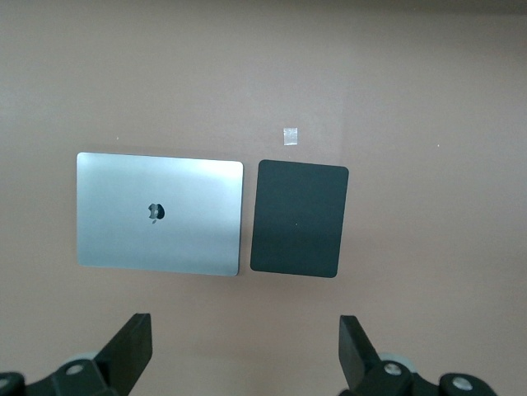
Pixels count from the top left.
Where is the closed silver laptop located at [160, 213] left-right relative to the gripper fingers, and how far?
Left by 18 centimeters
How far to go forward till I'm level with the closed silver laptop located at [160, 213]?
41 centimeters
